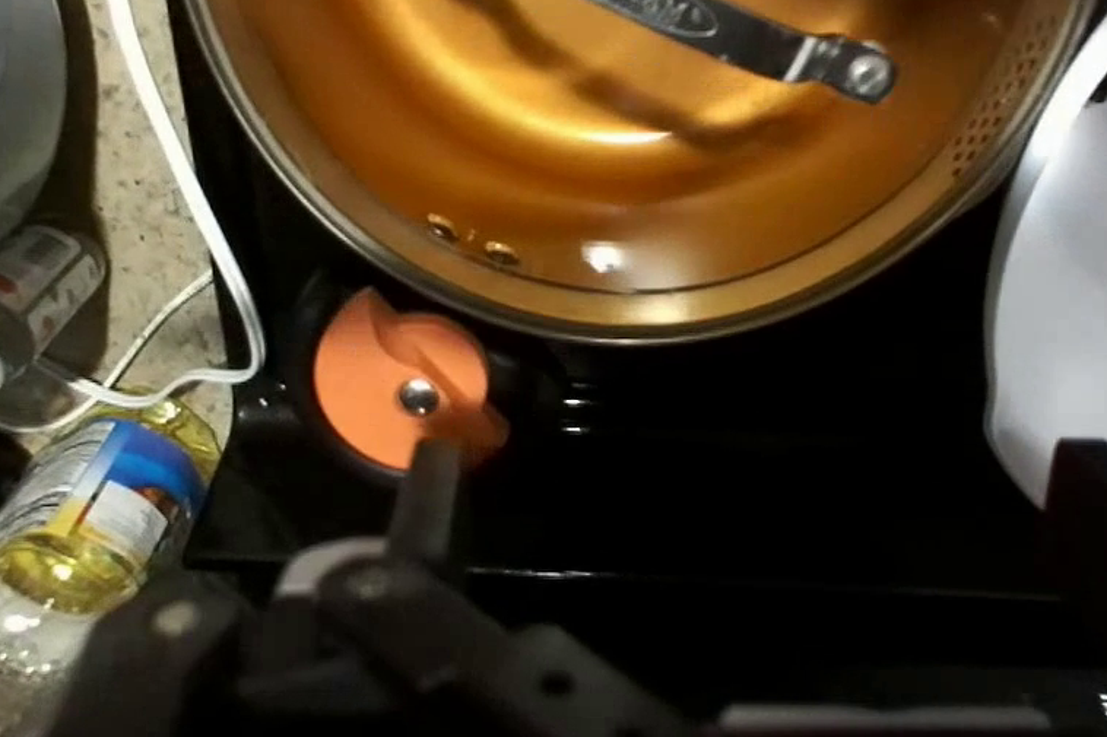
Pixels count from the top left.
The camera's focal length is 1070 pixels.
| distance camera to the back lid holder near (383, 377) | 310 mm |
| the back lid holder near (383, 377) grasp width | 62 mm |
